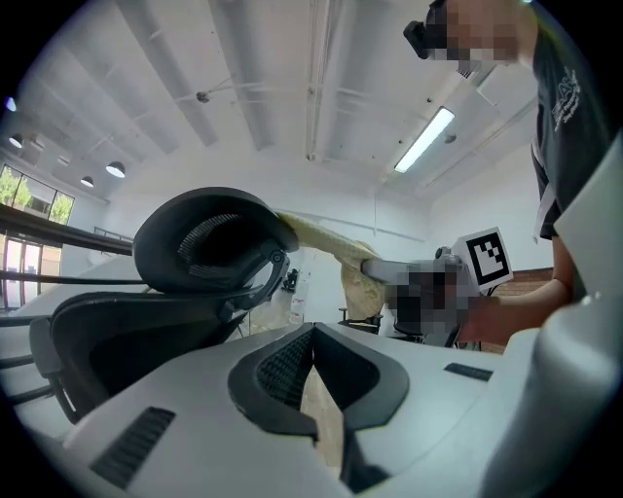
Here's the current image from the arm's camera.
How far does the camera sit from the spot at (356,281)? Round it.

It's 0.20 m away.

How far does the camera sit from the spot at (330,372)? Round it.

It's 0.08 m away.

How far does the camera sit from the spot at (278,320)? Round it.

It's 2.89 m away.

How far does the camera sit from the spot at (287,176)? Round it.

It's 2.94 m away.

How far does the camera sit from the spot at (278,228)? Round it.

It's 0.21 m away.

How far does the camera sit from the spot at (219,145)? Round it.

It's 2.93 m away.

